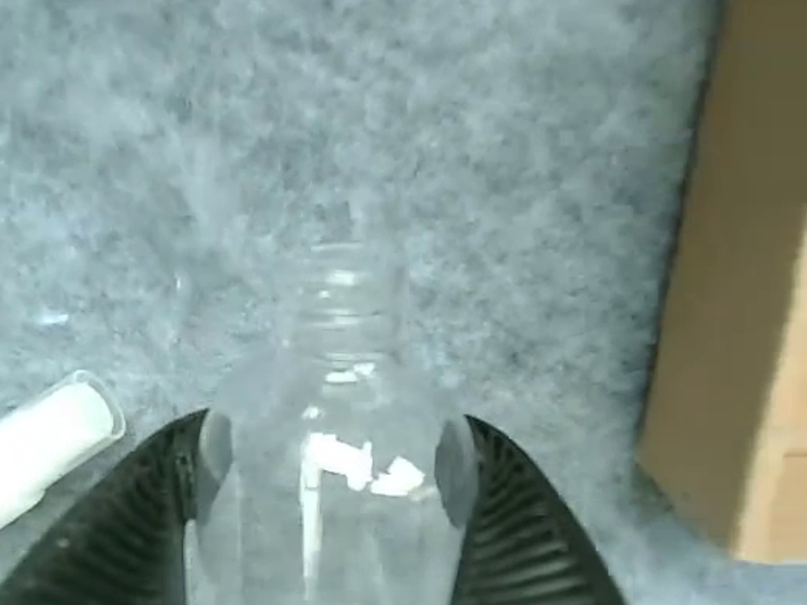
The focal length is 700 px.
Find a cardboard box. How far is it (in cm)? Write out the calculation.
Position in the image: (747, 241)
Endpoints: (720, 24), (720, 548)
Size in the image = 548 - 24 = 524 px
Physical size ≈ 10.2 cm
Distance = focal length · physical size / size in the image = 700 · 10.2 / 524 = 13.6 cm
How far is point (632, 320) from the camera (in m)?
0.161
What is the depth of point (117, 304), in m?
0.155
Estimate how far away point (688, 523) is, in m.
0.178
